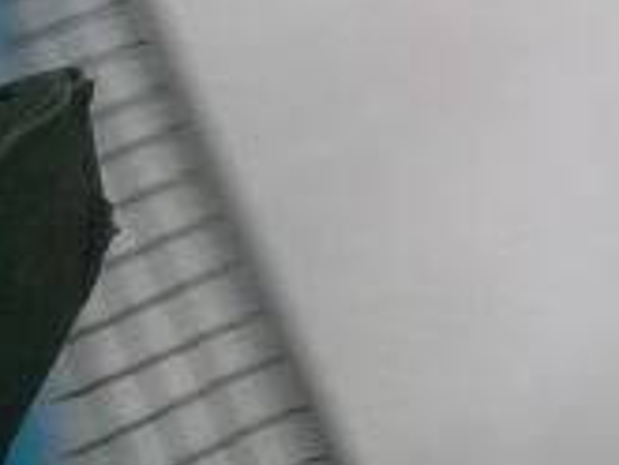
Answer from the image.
1. Need to know the nearer one: the spot at pixel (440, 69) or the spot at pixel (54, 95). Tell me briefly.
The spot at pixel (54, 95) is nearer.
2. I'm wondering how far the spot at pixel (54, 95) is from the spot at pixel (388, 155). I need it in millimeters. Tell me briefly.
Just about 128 mm.
3. Tell me the distance from the viewpoint to the spot at pixel (159, 144). I need it in millimeters. Tell me briefly.
Looks like 212 mm.
4. From the camera, how far is the spot at pixel (260, 106) (millimeters)? Tell me briefly.
Maybe 215 mm.
5. Could you estimate how far the spot at pixel (388, 155) is from the camera (millimeters)? Tell me briefly.
Roughly 214 mm from the viewpoint.
6. Is distance camera to the spot at pixel (392, 436) smaller than 400 mm? Reply YES or NO.
YES
